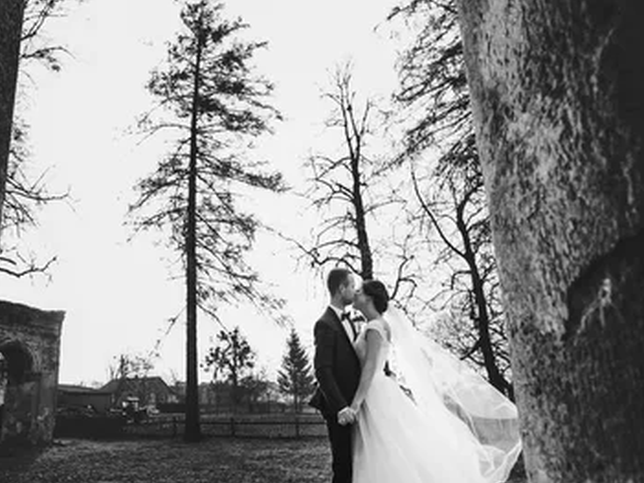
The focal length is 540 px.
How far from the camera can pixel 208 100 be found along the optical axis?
1752 cm

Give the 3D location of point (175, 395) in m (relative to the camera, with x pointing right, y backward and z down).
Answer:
(-16.02, -55.42, 16.78)

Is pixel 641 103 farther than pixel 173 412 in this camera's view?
No

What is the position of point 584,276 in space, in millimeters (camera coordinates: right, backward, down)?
(364, -831, 53)

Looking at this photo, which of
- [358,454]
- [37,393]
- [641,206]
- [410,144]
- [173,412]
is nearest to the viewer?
[641,206]

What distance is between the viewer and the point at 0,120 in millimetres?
1568

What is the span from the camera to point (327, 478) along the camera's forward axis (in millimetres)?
8289

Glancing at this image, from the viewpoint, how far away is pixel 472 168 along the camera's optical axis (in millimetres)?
9944

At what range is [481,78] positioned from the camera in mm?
1105

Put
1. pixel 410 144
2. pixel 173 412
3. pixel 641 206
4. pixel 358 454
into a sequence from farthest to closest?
1. pixel 173 412
2. pixel 410 144
3. pixel 358 454
4. pixel 641 206

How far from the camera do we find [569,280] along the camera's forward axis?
33.8 inches

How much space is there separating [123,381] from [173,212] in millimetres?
43067

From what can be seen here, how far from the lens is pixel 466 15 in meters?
1.16

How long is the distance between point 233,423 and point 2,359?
7.85 m

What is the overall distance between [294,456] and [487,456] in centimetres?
860

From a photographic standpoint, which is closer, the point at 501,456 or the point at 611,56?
the point at 611,56

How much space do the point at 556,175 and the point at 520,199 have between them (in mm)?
84

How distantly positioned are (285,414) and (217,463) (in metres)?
31.1

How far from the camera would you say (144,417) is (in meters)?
22.6

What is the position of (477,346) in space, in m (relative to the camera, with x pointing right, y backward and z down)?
(3.16, -11.75, 2.23)

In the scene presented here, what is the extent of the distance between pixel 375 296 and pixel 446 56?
6.83m

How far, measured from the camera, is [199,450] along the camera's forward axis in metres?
13.2

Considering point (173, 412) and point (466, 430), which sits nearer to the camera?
point (466, 430)
